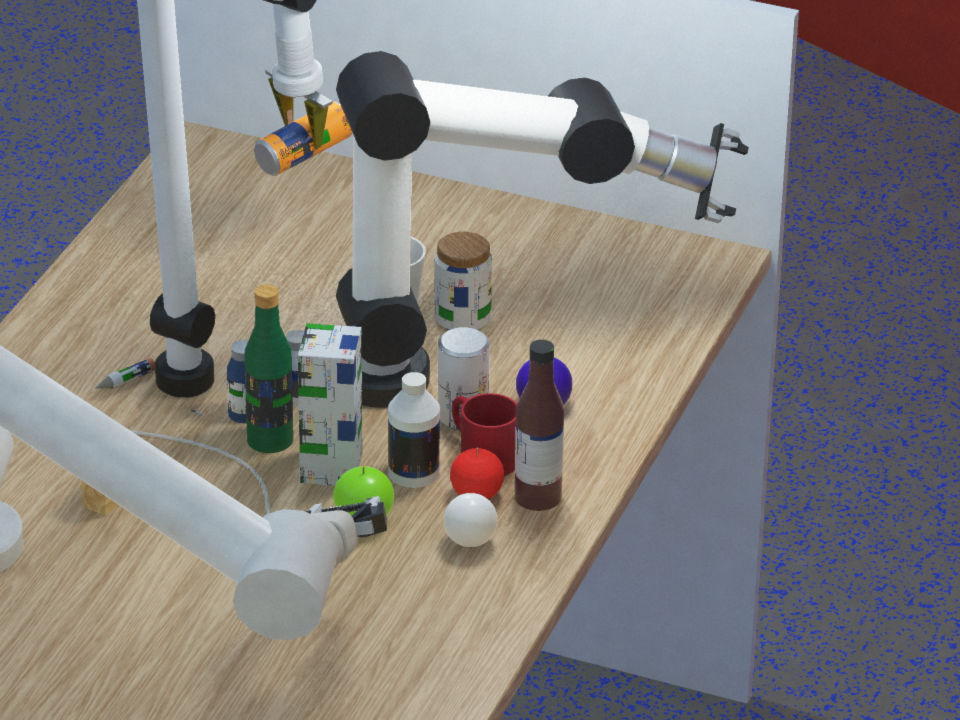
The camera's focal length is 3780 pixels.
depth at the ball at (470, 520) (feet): 15.3
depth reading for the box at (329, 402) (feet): 15.5
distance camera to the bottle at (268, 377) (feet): 15.7
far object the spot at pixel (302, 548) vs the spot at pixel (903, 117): spot at pixel (903, 117)
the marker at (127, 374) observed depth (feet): 16.3
